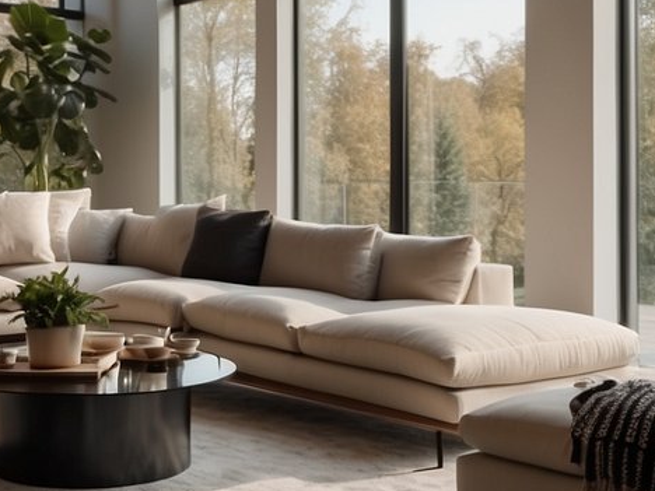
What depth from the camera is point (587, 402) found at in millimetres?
2838

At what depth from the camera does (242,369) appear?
4901mm

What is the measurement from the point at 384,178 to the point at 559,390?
4334 mm

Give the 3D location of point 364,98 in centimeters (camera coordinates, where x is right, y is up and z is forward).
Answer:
(24, 96, 757)

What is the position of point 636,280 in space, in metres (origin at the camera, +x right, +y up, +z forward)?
(1.55, -0.17, 6.03)

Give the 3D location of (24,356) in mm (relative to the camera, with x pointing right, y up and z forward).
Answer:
(-1092, -396, 4195)

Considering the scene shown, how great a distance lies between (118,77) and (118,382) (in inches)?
241

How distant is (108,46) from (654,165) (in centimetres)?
510

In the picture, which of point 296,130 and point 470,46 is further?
point 296,130

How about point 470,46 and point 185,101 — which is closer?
point 470,46

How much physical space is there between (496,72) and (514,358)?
9.46ft

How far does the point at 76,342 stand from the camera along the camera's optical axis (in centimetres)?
389

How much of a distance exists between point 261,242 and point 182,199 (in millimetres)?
3381

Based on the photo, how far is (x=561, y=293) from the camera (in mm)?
6174

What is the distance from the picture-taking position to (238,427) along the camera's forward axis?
15.4ft

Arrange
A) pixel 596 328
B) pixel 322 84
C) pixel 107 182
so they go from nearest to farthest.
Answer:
pixel 596 328 → pixel 322 84 → pixel 107 182

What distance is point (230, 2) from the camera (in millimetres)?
8616

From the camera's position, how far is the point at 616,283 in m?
6.06

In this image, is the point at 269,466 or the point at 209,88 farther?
the point at 209,88

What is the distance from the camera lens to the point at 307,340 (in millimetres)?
4558

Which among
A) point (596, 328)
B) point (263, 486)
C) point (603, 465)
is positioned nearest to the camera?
point (603, 465)

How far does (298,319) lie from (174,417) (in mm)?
965

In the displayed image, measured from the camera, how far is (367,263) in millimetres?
5416
